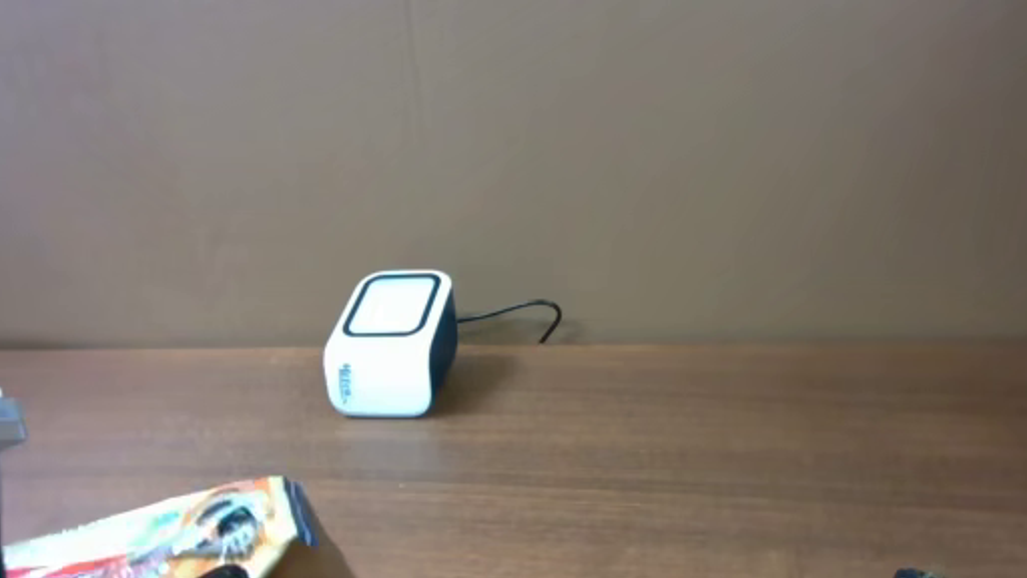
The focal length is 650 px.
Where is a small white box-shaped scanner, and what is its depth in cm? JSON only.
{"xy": [390, 348], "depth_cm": 51.1}
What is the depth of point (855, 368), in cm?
55.2
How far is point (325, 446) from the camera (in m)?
0.495
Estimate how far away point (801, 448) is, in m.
0.449
